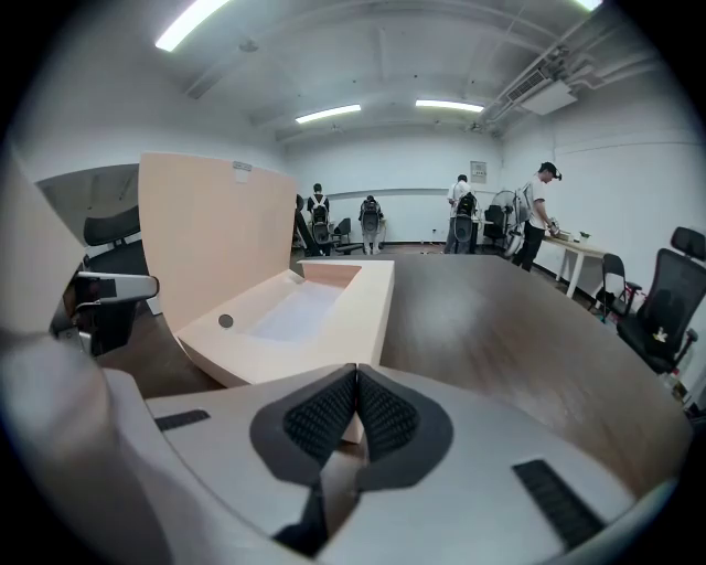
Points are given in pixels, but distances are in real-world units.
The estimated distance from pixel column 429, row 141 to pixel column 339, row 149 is 2.2 m.
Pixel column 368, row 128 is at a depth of 3.2 m.
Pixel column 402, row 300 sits 0.3 m from the camera.
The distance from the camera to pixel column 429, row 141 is 3.1 m.
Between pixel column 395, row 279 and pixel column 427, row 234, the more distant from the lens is pixel column 427, row 234.
